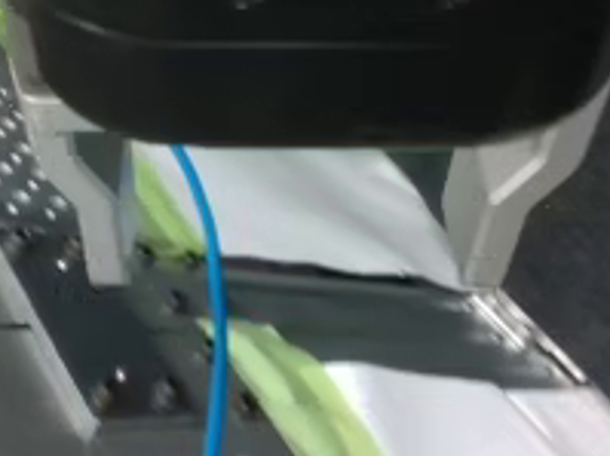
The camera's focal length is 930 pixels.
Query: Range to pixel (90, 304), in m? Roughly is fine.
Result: Around 0.36 m.
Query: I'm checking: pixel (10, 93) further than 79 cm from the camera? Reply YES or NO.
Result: NO
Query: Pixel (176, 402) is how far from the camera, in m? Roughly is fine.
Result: The camera is 0.34 m from pixel (176, 402).
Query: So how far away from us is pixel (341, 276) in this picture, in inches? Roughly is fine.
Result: Somewhere near 22 in.
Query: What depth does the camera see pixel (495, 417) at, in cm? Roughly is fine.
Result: That's 51 cm.
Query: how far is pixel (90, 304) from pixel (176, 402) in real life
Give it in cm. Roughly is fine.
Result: It comes to 5 cm.
